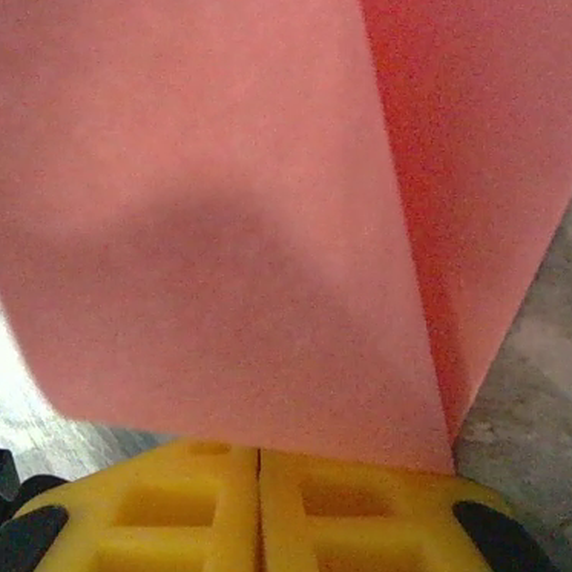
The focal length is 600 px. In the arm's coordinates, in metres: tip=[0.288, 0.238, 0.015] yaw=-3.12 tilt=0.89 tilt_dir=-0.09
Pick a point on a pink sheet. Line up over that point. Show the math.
Pink sheet: pixel (134, 22)
Going straight down, the gripper lands at: (281, 429)
Offset right in the image: about 0.007 m, after correcting for the viewing angle (in raw pixels, the point is left of the landing spot)
Offset up in the image: about 0.063 m
Image right, in the arm's axes = (cos(yaw), sin(yaw)) = (cos(-3.12), sin(-3.12)) = (-1.000, -0.022)
Image up, in the arm's axes = (-sin(yaw), cos(yaw)) = (0.022, -1.000)
Move = offset right * image right + offset up * image up = 0.007 * (-1.000, -0.022) + 0.063 * (0.022, -1.000) = (-0.006, -0.063) m
Goal = tip + move = (0.288, 0.238) + (-0.006, -0.063) = (0.282, 0.175) m
Distance to move = sqrt((-0.006)^2 + (-0.063)^2) = 0.063 m
Already lined up (within 0.02 m)? 0.063 >= 0.02, so no
